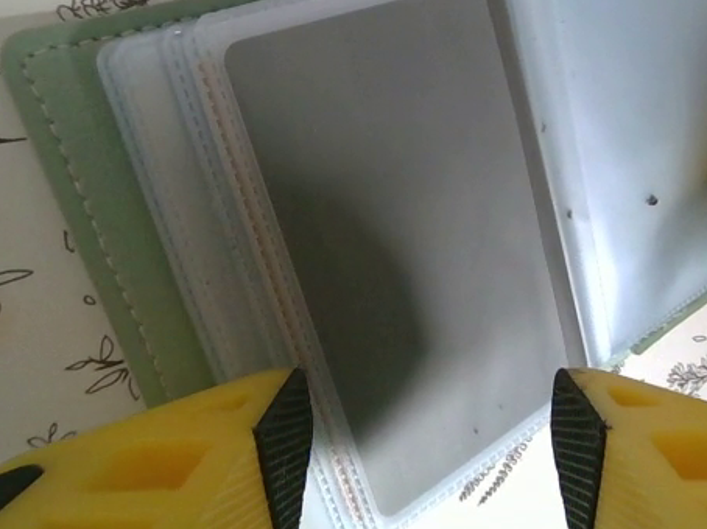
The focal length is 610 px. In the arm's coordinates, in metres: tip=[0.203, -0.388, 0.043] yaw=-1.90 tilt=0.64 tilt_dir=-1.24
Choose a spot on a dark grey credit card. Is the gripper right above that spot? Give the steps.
Dark grey credit card: at (383, 221)
Where the gripper would land: (390, 367)
Offset right in the image ≈ 0.000 m
Offset up in the image ≈ 0.025 m
Image right, in the arm's axes = (cos(yaw), sin(yaw)) = (cos(-1.90), sin(-1.90)) = (-0.323, -0.946)
Image up, in the arm's axes = (-sin(yaw), cos(yaw)) = (0.946, -0.323)
Move = offset right × image right + offset up × image up = 0.000 × (-0.323, -0.946) + 0.025 × (0.946, -0.323) = (0.024, -0.008) m
Target = tip + move = (0.203, -0.388) + (0.024, -0.008) = (0.227, -0.396) m
Distance to move = √(0.024² + (-0.008)²) = 0.025 m
Lined up (within 0.02 m)? 0.025 ≥ 0.02, so no
